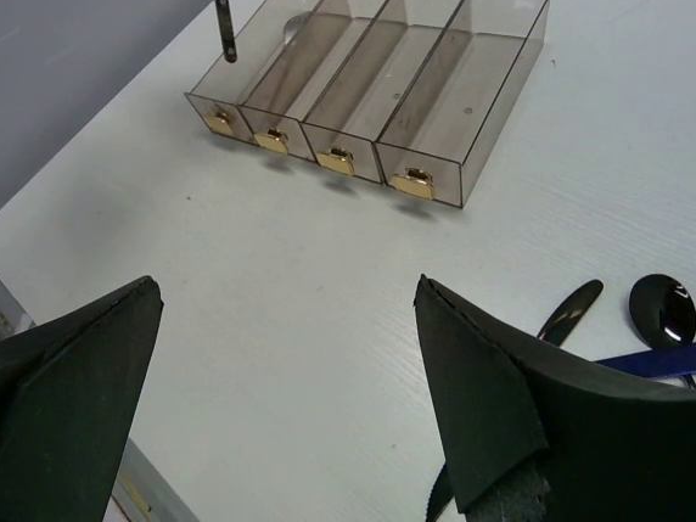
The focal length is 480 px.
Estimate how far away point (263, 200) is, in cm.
50.2
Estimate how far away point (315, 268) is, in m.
0.442
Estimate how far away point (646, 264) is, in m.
0.357
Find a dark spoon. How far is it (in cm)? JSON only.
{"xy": [662, 309], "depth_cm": 32.2}
